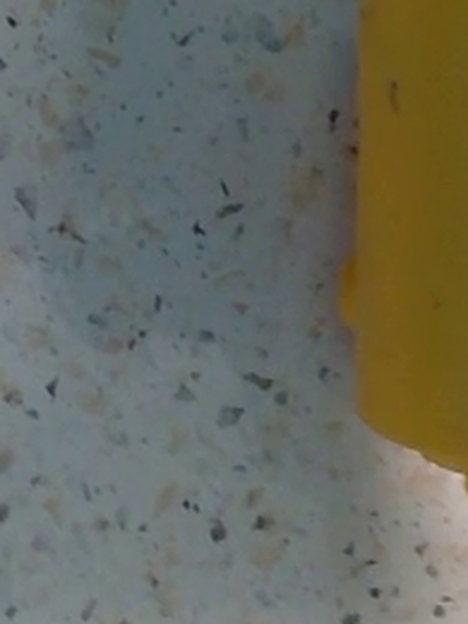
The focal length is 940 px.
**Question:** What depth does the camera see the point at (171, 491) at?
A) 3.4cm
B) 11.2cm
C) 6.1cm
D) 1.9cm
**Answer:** B)

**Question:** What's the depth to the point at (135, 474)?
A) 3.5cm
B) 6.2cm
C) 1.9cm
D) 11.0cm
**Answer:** D)

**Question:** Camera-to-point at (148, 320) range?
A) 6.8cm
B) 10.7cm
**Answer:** B)

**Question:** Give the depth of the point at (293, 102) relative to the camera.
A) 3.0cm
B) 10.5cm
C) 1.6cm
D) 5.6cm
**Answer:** B)

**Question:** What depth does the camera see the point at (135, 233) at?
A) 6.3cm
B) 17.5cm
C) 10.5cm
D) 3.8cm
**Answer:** C)

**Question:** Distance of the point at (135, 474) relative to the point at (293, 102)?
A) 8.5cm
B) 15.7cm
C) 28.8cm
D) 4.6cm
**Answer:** D)

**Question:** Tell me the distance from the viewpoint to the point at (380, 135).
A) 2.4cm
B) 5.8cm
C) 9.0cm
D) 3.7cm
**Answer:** C)

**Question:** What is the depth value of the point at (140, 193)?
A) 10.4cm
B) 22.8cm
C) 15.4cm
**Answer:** A)

